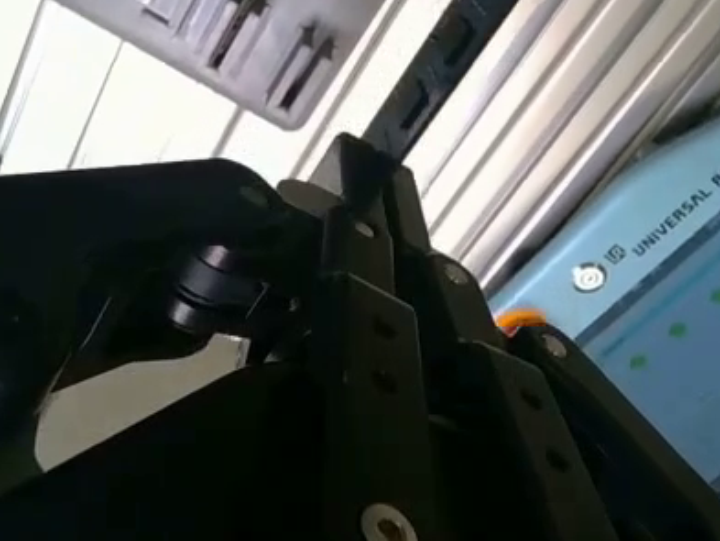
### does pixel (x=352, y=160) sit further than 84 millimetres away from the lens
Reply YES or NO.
YES

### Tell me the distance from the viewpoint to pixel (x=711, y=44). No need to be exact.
That's 33 centimetres.

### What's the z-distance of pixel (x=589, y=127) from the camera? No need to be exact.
The depth is 36 centimetres.

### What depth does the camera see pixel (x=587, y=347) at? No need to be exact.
Its depth is about 40 centimetres.

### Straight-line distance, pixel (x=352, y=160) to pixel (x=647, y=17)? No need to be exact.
Somewhere around 24 centimetres.

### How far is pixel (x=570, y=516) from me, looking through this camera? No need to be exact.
About 7 centimetres from the camera.

